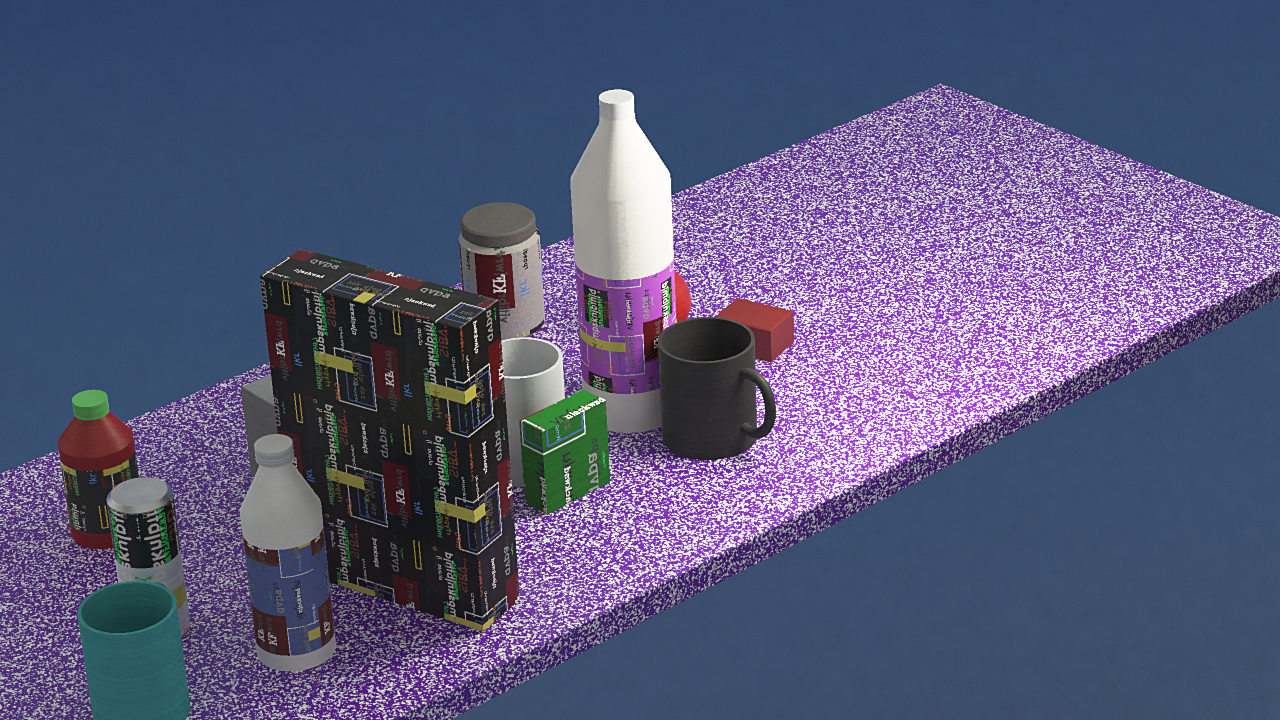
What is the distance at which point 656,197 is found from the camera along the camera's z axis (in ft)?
9.105

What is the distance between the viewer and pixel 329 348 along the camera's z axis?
2552 millimetres

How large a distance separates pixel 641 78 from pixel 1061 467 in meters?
1.414

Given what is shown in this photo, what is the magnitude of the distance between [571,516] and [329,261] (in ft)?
1.109

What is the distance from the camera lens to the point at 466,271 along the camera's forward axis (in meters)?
3.009

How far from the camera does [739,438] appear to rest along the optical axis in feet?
9.268

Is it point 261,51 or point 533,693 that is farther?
point 261,51

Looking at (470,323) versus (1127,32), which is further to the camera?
(1127,32)

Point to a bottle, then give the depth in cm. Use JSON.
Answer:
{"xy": [622, 265], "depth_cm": 279.2}

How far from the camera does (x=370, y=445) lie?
2575 millimetres

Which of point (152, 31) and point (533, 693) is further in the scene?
point (152, 31)

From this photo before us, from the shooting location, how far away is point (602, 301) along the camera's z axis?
2815 mm

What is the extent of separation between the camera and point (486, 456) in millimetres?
2542

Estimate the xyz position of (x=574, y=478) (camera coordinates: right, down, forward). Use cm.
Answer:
(-5.7, 10.3, 276.3)

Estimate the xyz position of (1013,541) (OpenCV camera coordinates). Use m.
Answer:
(0.467, 0.227, 3.992)

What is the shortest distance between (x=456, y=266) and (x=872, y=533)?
96.8cm

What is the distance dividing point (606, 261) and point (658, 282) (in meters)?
0.053

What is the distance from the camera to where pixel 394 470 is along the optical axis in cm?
257.3
